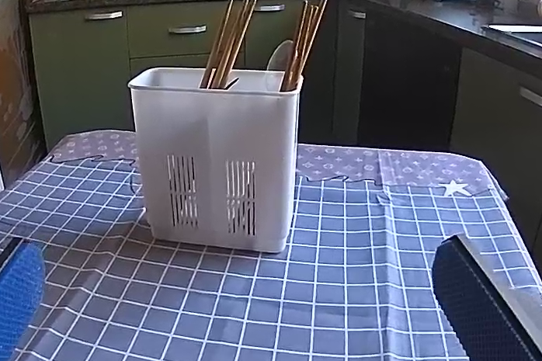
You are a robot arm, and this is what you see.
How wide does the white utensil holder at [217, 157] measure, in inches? The white utensil holder at [217, 157]: about 5.5 inches.
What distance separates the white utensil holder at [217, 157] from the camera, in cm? Depth: 40.4 centimeters.
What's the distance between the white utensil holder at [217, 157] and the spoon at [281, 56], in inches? Roughly 4.2 inches in a straight line.
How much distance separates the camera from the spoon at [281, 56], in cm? That's 42.6 centimeters.
